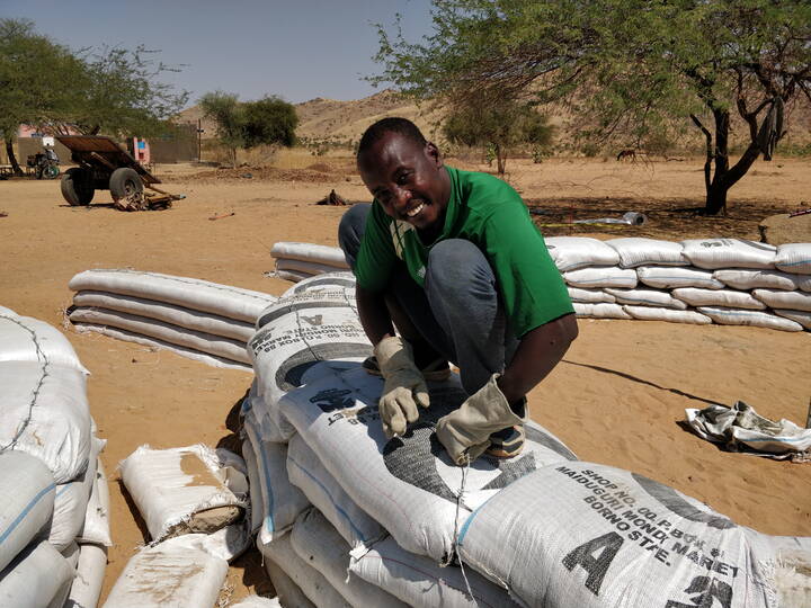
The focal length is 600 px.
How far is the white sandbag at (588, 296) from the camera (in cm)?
483.6
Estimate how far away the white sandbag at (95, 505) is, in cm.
195.2
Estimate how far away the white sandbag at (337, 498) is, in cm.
169.6
